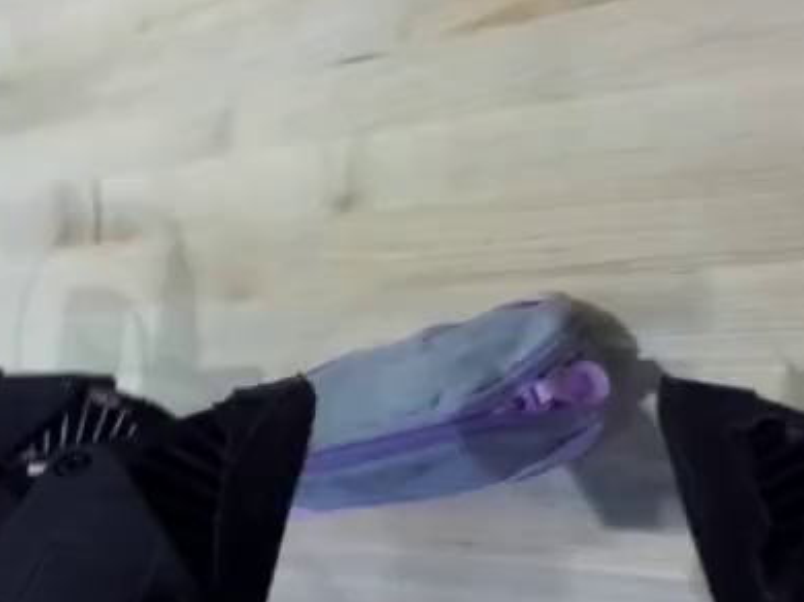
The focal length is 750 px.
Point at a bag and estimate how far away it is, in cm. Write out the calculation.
Pixel: (460, 407)
Edge pixels: (420, 335), (466, 489)
Apparent size = sqrt((466 - 420)^2 + (489 - 335)^2) = 161 px
Physical size: about 7.2 cm
Distance from the camera = focal length * physical size / apparent size = 750 * 7.2 / 161 = 33.5 cm
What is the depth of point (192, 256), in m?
0.48
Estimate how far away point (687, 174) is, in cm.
35.8
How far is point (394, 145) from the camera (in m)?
0.42
